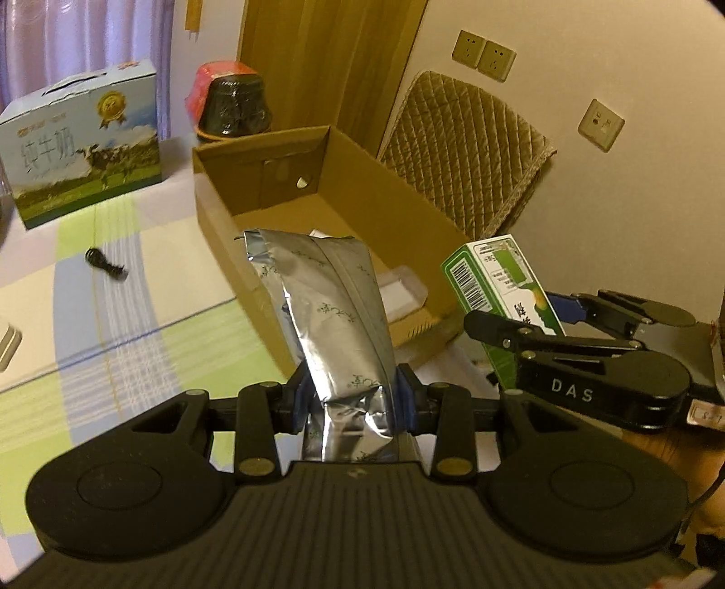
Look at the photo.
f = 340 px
Question: Quick one: depth of the surface at [374, 327]? In mm, please.
Answer: 134

Question: Give the depth of the surface at [566, 355] relative to the camera. In mm, please.
Answer: 136

Question: Can you tell how far the surface at [645, 241] is from the camera? In mm, please.
Answer: 532

Question: Please tell me the depth of the surface at [634, 252] as seen from the camera. In mm, please.
Answer: 560

Question: How far does the surface at [232, 22] lie from the point of view of this shot? In mm, please.
Answer: 526

